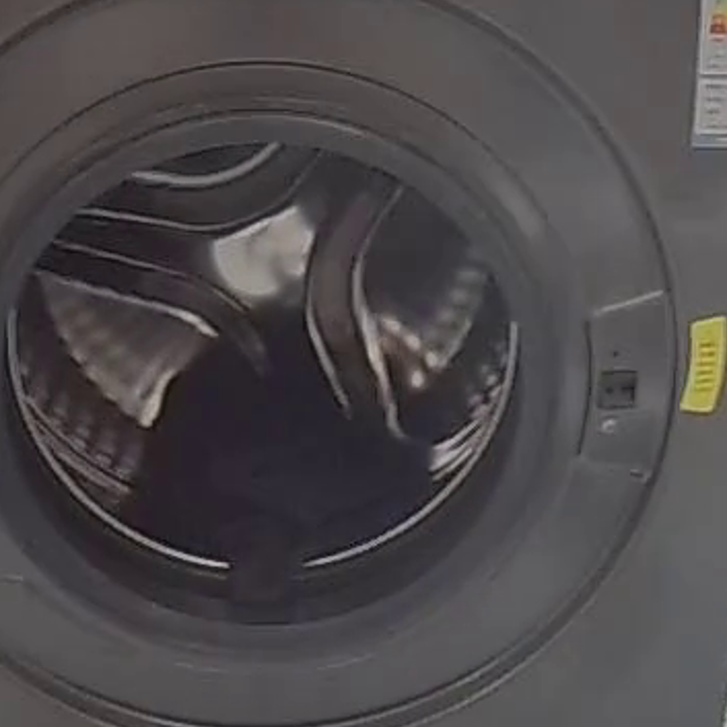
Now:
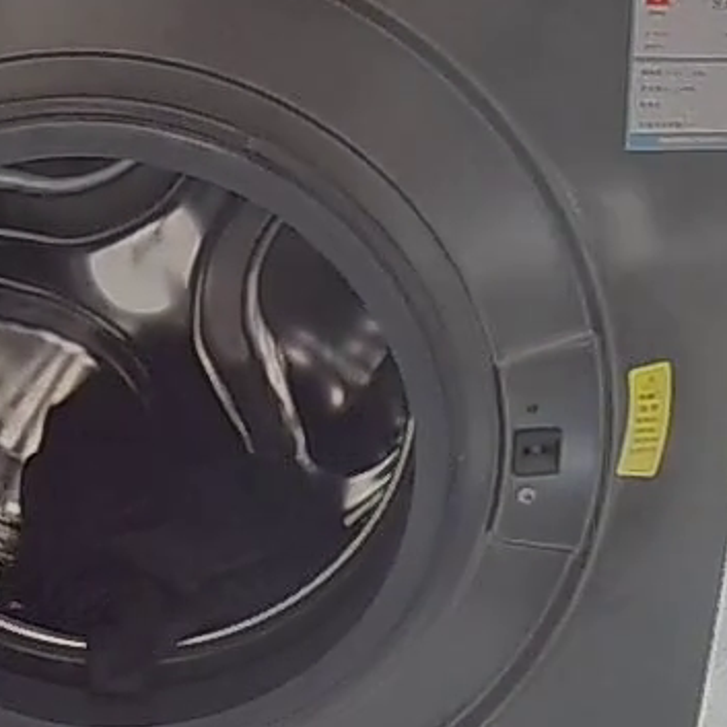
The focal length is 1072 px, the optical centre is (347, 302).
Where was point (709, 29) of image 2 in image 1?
out of view
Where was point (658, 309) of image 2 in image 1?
[716, 276]
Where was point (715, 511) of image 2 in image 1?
out of view
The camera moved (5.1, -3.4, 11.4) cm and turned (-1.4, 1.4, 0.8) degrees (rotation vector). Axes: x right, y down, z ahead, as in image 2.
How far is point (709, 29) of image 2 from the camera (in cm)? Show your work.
Same point in image 1: out of view, so can't triangulate
Depth: about 40.9 cm
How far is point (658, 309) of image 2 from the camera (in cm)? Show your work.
Same point in image 1: (716, 276)
Lens distortion: too large to triangulate
Depth: about 44.7 cm
